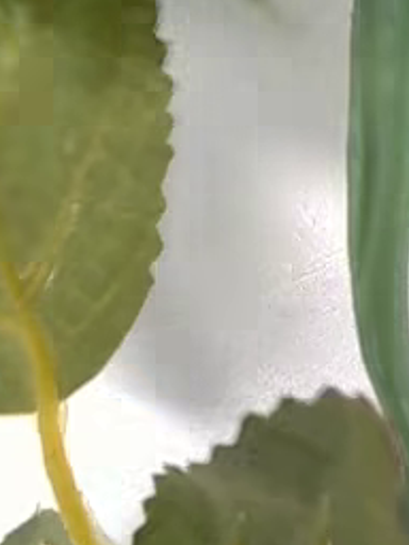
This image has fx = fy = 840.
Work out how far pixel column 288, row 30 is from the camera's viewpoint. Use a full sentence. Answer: The camera depth at pixel column 288, row 30 is 0.098 m.
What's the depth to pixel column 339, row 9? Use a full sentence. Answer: The z-distance from the camera to pixel column 339, row 9 is 0.095 m.
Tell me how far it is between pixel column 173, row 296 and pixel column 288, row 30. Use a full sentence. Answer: The segment joining pixel column 173, row 296 and pixel column 288, row 30 has a length of 0.039 m.
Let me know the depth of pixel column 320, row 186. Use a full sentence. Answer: Pixel column 320, row 186 is at a depth of 0.105 m.
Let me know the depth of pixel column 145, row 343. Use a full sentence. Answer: From the lens, pixel column 145, row 343 is about 0.118 m away.
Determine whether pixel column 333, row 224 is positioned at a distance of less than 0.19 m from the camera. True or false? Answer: true
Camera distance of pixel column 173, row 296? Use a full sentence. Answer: Along the camera's viewing axis, pixel column 173, row 296 is 0.115 m out.
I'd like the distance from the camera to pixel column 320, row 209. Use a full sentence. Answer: Pixel column 320, row 209 is at a depth of 0.106 m.
